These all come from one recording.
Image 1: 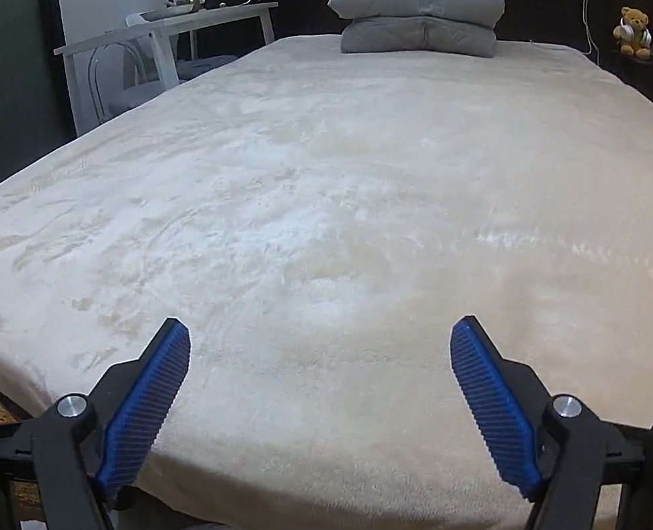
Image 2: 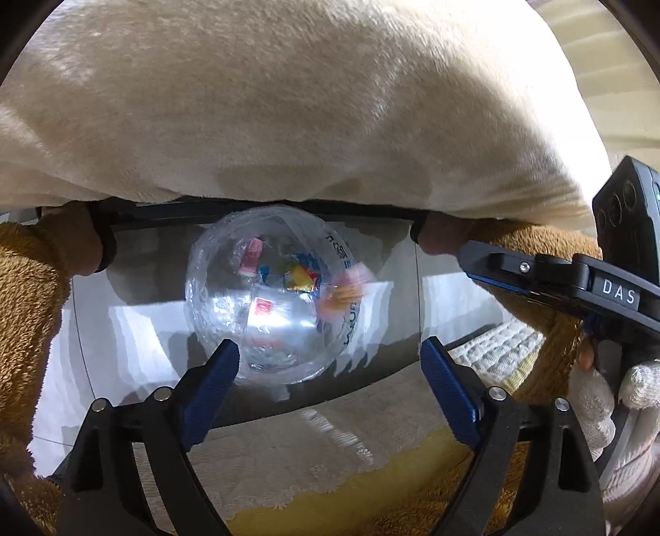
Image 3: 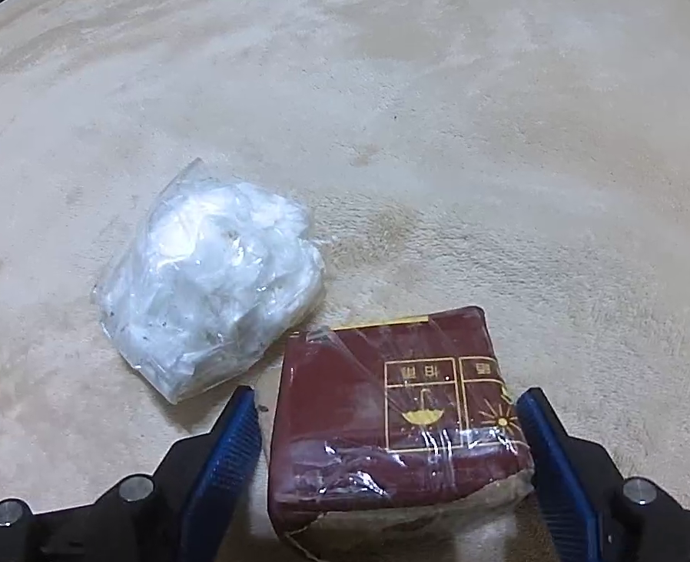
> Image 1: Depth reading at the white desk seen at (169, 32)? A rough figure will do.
1152 millimetres
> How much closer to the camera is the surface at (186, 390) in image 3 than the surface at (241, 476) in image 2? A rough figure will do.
103 millimetres
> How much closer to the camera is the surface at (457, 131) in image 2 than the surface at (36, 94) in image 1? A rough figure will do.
1179 millimetres
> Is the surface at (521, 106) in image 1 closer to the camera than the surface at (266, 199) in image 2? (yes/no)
no
